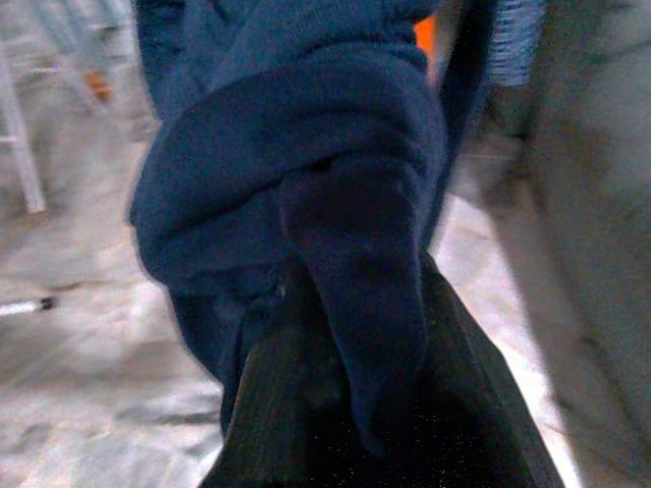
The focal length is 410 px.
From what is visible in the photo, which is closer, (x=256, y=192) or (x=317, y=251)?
(x=317, y=251)

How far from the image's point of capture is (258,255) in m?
0.09

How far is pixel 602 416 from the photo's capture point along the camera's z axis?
774 mm

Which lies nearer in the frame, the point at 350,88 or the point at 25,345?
the point at 350,88

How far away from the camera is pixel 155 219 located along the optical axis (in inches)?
3.66

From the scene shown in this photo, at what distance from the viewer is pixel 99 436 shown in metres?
0.76

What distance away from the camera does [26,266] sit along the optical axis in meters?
0.96

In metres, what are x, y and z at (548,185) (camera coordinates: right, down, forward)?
(0.472, -0.123, 0.862)

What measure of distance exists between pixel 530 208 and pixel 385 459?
3.517ft

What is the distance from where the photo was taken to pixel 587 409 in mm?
778

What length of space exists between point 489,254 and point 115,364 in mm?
832

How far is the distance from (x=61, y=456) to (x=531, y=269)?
1.00 meters

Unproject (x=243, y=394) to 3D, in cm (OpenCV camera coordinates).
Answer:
(-1.1, 2.1, 5.7)

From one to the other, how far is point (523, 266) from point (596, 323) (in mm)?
183

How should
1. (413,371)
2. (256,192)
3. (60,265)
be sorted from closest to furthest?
(413,371) → (256,192) → (60,265)

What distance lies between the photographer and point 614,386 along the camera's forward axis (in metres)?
0.77

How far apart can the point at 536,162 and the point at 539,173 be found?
0.03m

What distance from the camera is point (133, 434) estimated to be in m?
0.76

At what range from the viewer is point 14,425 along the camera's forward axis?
782 millimetres

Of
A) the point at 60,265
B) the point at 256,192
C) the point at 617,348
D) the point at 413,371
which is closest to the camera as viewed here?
the point at 413,371

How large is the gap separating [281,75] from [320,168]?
0.02 metres

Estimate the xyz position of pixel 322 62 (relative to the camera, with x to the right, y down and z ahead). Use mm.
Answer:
(0, -31, 69)

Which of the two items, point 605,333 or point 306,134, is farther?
point 605,333
